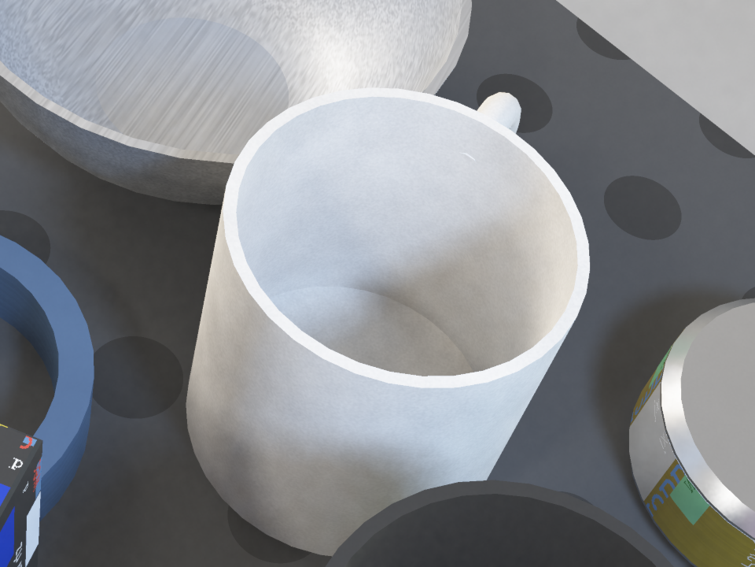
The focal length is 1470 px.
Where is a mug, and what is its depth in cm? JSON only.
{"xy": [385, 284], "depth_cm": 43.2}
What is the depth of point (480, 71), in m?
0.506
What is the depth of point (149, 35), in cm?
47.8
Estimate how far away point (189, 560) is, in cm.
38.0
